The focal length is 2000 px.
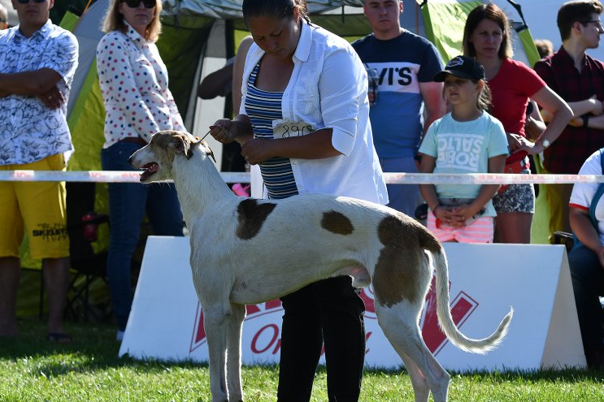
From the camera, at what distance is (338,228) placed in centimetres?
801

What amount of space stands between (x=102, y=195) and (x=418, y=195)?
4590 millimetres

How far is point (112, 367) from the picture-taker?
464 inches

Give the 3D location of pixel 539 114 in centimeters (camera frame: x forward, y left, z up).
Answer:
(1521, -180, 66)

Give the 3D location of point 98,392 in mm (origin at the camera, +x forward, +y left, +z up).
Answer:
(10264, 1041, -983)

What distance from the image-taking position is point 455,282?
11911 mm

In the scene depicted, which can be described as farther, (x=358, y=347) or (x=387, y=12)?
(x=387, y=12)

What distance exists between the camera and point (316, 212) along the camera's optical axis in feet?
26.5

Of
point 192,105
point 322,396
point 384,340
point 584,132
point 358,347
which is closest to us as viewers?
point 358,347

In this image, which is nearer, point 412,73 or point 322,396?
point 322,396

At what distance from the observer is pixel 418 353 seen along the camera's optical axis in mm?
7968

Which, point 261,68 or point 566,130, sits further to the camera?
point 566,130

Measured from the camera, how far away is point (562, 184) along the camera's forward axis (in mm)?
15749

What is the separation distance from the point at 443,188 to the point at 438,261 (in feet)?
15.4

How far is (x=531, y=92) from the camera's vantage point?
13656mm

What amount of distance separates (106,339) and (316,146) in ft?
22.3

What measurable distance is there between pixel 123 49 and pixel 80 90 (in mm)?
3264

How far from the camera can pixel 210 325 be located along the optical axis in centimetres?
839

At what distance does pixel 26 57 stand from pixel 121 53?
73 cm

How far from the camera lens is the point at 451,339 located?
8217mm

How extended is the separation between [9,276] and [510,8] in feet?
18.5

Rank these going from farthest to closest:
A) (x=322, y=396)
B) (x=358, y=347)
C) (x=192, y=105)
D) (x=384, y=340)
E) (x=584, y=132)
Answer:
(x=192, y=105)
(x=584, y=132)
(x=384, y=340)
(x=322, y=396)
(x=358, y=347)

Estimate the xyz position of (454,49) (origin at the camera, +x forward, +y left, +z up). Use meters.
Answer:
(16.20, -1.24, 1.23)
